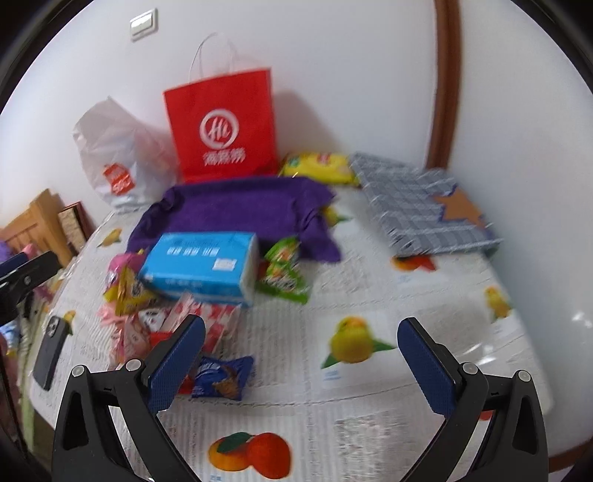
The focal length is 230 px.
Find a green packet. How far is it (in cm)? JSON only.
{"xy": [284, 273], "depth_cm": 26.9}
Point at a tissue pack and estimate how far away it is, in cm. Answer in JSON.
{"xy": [202, 265], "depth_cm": 25.5}
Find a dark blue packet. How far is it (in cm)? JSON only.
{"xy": [222, 376], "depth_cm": 19.4}
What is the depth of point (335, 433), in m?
0.166
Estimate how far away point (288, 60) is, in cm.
40.0
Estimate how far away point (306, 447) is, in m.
0.157
